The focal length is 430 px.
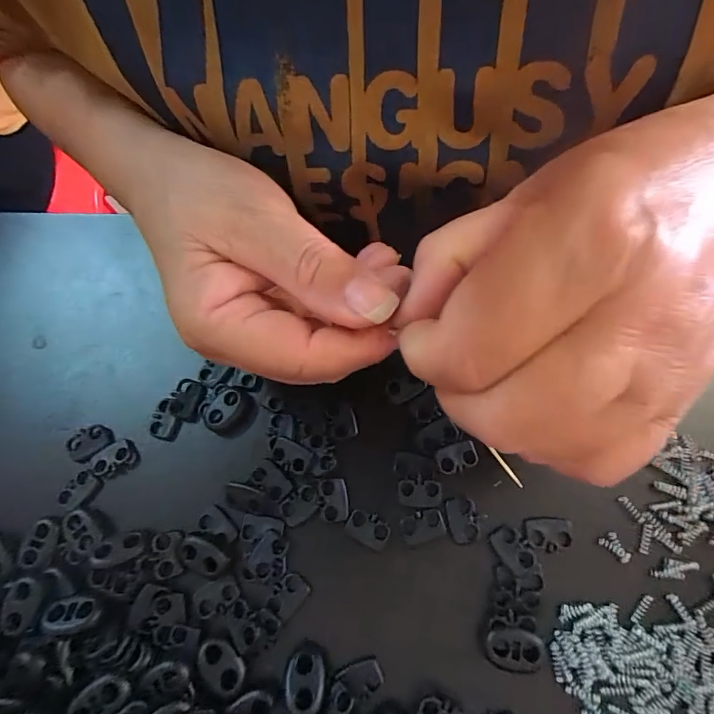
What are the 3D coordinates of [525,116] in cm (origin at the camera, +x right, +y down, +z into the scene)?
(6.0, -8.6, 15.5)

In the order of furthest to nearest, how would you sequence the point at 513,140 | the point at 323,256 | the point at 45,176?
the point at 45,176
the point at 513,140
the point at 323,256

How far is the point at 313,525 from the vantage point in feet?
0.586

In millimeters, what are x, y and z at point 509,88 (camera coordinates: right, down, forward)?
(53, -93, 150)

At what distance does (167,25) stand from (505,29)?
12.0 cm

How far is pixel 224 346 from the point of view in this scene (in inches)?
5.73

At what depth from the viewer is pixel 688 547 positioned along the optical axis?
6.58 inches

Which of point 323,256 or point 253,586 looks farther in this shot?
point 253,586

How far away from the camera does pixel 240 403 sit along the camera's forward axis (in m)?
0.195

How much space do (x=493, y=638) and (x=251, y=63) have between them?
231 millimetres

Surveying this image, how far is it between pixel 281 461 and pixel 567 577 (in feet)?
0.400

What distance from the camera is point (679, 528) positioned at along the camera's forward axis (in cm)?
17.0

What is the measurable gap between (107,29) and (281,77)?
0.227 ft

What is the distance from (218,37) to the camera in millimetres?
160

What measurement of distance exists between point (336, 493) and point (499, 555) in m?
0.069

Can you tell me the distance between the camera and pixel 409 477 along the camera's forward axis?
180mm

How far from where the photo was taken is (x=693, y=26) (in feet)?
0.415

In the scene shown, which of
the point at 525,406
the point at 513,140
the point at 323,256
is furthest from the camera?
the point at 513,140

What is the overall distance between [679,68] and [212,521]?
231 mm

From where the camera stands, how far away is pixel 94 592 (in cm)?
17.0

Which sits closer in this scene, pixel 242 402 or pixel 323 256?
pixel 323 256

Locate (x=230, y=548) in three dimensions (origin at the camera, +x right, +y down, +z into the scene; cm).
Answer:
(-5.2, 7.8, 17.7)
